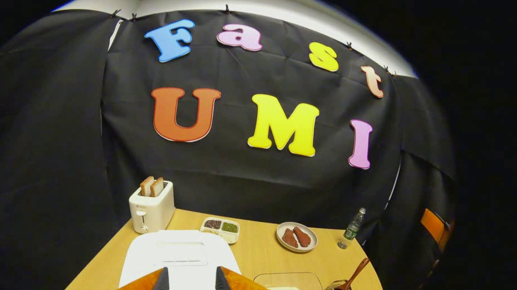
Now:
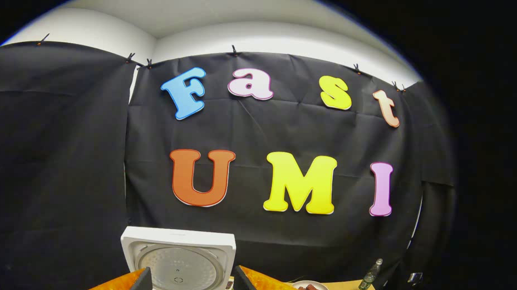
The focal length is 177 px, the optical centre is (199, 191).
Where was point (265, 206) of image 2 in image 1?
[249, 142]
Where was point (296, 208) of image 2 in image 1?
[280, 147]
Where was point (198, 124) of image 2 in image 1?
[182, 66]
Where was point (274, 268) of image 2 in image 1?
[259, 208]
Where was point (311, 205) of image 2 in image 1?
[293, 145]
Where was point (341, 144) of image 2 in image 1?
[325, 98]
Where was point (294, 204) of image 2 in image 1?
[277, 142]
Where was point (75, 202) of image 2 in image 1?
[52, 150]
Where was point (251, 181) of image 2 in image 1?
[236, 118]
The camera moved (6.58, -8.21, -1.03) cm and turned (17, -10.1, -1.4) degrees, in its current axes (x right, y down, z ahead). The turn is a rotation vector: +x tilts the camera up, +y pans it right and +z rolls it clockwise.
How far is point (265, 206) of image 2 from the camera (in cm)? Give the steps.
In image 1: (249, 142)
Lens distortion: too large to triangulate
Depth: about 72.9 cm
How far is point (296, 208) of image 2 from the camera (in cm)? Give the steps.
In image 1: (280, 147)
Lens distortion: too large to triangulate
Depth: about 68.2 cm
